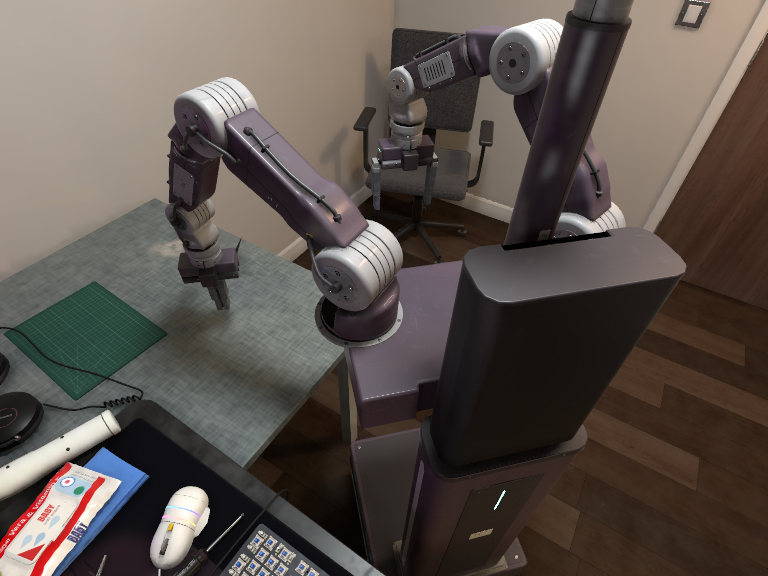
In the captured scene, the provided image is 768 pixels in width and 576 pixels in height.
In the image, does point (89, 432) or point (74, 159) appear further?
point (74, 159)

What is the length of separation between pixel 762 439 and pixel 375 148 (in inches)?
88.75

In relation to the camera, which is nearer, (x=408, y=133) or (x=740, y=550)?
(x=408, y=133)

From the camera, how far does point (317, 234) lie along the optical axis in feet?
2.014

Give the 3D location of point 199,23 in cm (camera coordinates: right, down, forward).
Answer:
(-57.7, -82.8, 139.0)

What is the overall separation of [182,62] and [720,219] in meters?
2.301

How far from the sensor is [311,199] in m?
0.597

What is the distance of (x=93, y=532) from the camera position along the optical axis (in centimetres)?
69.6

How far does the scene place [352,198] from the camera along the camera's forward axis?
8.560 ft

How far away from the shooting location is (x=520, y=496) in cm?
76.4

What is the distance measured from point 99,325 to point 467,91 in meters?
1.817

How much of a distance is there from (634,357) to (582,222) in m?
1.547

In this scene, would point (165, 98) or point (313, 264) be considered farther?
point (165, 98)

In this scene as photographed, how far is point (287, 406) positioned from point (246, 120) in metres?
0.561

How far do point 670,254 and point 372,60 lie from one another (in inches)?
84.84

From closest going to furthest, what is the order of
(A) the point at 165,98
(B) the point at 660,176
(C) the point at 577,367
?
(C) the point at 577,367 < (A) the point at 165,98 < (B) the point at 660,176

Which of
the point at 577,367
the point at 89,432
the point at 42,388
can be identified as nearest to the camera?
the point at 577,367

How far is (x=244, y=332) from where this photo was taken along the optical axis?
3.433 feet

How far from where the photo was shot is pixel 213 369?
970 millimetres

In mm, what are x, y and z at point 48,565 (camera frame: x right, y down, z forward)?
(-487, 403, 645)

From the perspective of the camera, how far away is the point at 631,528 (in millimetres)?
1438

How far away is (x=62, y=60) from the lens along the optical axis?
43.95 inches

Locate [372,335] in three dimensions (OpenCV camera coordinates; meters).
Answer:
(-0.018, 0.073, 0.686)
